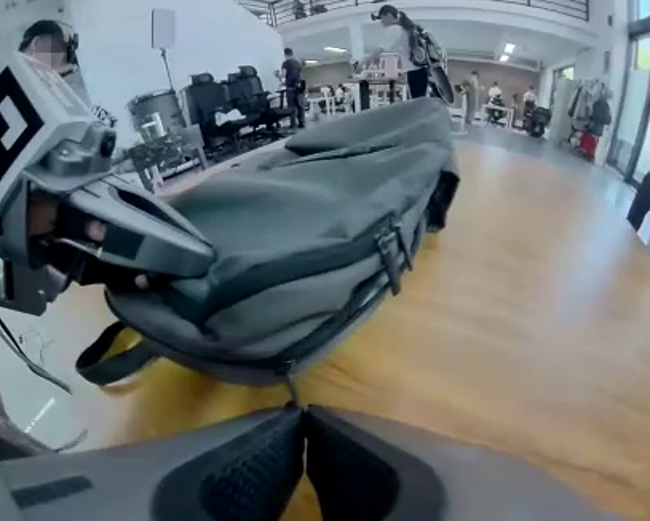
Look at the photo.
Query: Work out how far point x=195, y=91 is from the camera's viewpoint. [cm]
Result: 255.4
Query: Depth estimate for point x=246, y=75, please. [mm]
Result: 2923
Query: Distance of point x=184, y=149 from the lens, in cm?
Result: 139.0
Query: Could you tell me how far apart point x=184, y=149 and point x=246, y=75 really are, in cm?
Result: 242.5
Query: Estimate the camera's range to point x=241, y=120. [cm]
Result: 274.2
